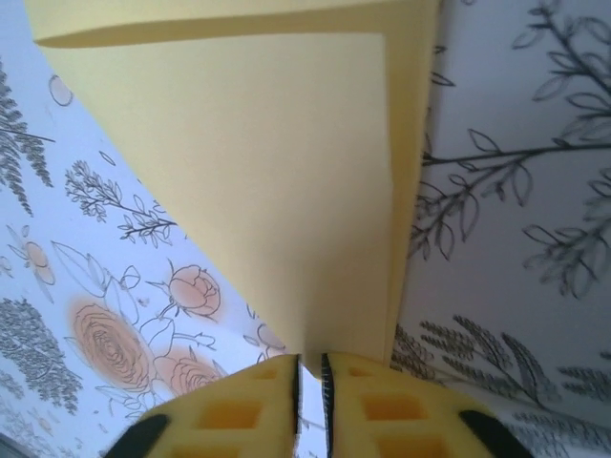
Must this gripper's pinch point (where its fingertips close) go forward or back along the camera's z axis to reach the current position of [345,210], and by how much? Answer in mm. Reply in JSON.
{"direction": "back", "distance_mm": 17}

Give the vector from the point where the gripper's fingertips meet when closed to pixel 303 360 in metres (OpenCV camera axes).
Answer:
(-0.003, -0.001, 0.004)

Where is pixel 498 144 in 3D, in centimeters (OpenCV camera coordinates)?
(3.2, -1.4, 6.2)

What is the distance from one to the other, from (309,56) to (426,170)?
1.18 inches

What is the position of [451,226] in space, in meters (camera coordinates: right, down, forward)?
(0.027, 0.000, 0.071)

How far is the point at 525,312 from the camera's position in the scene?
0.232 ft

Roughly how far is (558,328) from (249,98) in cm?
7.5

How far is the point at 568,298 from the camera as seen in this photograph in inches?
2.63

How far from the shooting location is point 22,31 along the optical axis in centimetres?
9.8

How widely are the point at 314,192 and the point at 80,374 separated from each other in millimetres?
142

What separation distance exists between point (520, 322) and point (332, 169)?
0.05 meters

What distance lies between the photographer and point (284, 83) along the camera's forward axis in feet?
0.24

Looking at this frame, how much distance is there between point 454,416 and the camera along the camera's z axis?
0.200ft

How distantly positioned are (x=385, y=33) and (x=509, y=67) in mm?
20

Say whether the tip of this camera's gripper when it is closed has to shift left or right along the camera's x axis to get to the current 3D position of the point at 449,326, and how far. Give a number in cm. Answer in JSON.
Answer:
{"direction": "right", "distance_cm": 2.9}

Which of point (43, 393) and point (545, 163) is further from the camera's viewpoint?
point (43, 393)

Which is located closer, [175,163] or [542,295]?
[542,295]

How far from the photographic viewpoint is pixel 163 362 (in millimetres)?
127

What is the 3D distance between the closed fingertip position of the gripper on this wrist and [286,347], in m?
0.01

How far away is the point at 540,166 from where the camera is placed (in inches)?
2.41

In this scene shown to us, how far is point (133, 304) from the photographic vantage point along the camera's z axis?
0.12 m

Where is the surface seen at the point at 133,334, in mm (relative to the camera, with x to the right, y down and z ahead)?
(-61, 37, 128)

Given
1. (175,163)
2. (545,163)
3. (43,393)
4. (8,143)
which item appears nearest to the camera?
(545,163)

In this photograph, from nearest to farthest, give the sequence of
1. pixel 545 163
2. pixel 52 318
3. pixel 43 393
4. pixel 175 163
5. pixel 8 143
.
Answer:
pixel 545 163 → pixel 175 163 → pixel 8 143 → pixel 52 318 → pixel 43 393

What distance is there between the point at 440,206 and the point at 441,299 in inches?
0.79

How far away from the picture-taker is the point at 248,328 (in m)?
0.10

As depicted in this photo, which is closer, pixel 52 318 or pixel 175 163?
pixel 175 163
